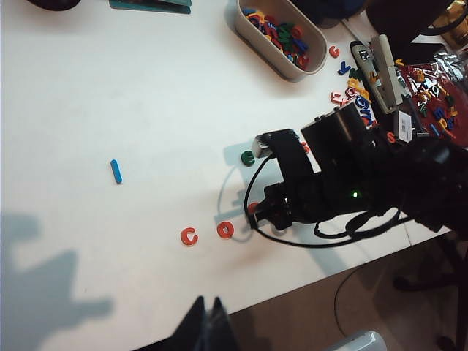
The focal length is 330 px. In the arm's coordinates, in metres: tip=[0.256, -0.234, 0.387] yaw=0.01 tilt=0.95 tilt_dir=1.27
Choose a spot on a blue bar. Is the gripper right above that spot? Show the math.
Blue bar: at (114, 164)
Where the gripper would land: (108, 305)
Offset right in the image ≈ -0.022 m
Offset up in the image ≈ 0.171 m
Image right, in the arm's axes = (cos(yaw), sin(yaw)) = (cos(0.01), sin(0.01)) = (1.000, 0.010)
Image up, in the arm's axes = (-sin(yaw), cos(yaw)) = (-0.010, 1.000)
Move = offset right × image right + offset up × image up = -0.022 × (1.000, 0.010) + 0.171 × (-0.010, 1.000) = (-0.024, 0.171) m
Target = tip + move = (0.256, -0.234) + (-0.024, 0.171) = (0.232, -0.063) m
Length of the move = √((-0.024)² + 0.171²) = 0.173 m
Lined up (within 0.02 m)? 0.173 ≥ 0.02, so no
